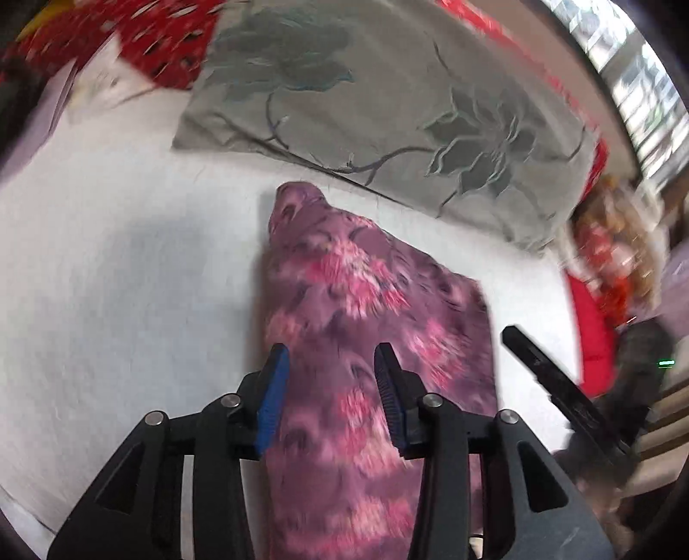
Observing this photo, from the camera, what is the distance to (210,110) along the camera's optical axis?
213mm

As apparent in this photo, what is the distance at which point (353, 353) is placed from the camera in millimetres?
155

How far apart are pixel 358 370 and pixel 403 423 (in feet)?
0.272

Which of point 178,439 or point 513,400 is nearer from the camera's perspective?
point 178,439

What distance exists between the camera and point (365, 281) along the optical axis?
17.8 cm

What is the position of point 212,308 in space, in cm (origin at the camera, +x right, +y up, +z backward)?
(-8.7, -1.8, -17.8)

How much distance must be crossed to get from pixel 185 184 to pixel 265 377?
20.7cm

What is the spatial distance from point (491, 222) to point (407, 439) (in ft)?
1.258

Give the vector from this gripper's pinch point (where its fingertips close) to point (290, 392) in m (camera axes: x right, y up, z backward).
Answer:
(-0.022, -0.024, -0.003)

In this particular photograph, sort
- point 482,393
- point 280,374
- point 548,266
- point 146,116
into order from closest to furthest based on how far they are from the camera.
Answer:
1. point 280,374
2. point 482,393
3. point 146,116
4. point 548,266

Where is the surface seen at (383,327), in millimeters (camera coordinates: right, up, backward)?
(33, -29, -172)

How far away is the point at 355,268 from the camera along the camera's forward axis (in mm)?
178

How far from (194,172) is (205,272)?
11.2 cm

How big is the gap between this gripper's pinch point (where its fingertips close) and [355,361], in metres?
0.030

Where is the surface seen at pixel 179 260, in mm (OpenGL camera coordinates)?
(-119, 17, -182)

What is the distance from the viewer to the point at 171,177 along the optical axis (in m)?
0.208

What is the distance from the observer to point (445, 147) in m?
0.269

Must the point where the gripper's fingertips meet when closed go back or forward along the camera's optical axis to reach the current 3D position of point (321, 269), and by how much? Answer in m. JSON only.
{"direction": "forward", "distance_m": 0.036}

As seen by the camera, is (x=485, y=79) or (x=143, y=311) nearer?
(x=143, y=311)

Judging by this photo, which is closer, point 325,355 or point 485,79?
point 325,355

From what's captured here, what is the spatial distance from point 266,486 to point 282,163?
290 millimetres

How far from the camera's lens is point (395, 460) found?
141mm

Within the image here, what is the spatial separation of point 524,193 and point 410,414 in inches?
15.59

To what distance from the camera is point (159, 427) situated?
2.39 inches

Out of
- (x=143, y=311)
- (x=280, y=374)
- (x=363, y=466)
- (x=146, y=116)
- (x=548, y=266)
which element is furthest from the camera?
(x=548, y=266)

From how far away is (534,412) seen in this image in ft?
0.856

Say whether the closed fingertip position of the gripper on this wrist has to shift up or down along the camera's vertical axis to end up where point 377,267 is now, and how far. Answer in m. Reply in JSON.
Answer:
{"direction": "up", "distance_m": 0.046}
